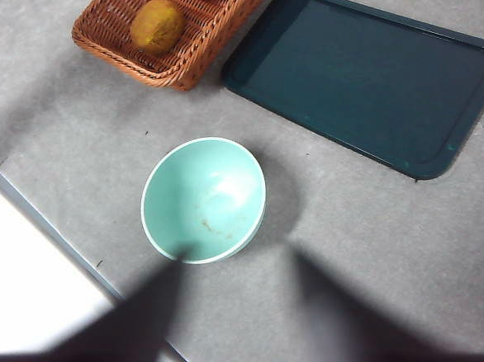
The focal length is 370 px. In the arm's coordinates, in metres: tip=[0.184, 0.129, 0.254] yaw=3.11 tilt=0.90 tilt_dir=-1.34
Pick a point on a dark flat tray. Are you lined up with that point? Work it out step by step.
Dark flat tray: pixel (363, 77)
Going straight down, the gripper lands at: (321, 320)
Error right in the image ≈ 0.069 m
Error up in the image ≈ 0.235 m
Image right, in the arm's axes = (cos(yaw), sin(yaw)) = (cos(3.11), sin(3.11)) = (-1.000, 0.032)
Image up, in the arm's axes = (-sin(yaw), cos(yaw)) = (-0.032, -1.000)
Move = error right * image right + error up * image up = 0.069 * (-1.000, 0.032) + 0.235 * (-0.032, -1.000) = (-0.077, -0.233) m
Goal = tip + move = (0.184, 0.129) + (-0.077, -0.233) = (0.107, -0.104) m
Length of the move = sqrt((-0.077)^2 + (-0.233)^2) = 0.245 m
Lined up (within 0.02 m)? 0.245 >= 0.02, so no
